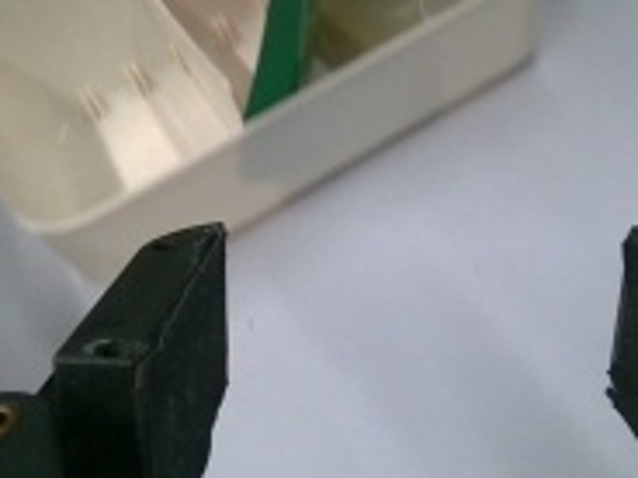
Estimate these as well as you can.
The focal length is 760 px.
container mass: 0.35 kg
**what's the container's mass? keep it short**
0.35 kg

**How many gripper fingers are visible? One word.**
Two

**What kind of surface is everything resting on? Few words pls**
A plain, pale bluish-white surface

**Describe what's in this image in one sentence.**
A cream plastic container with a green piece inside sits on a pale surface, with two black gripper fingers in the foreground.

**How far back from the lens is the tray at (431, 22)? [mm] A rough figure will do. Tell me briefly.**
Somewhere near 274 mm.

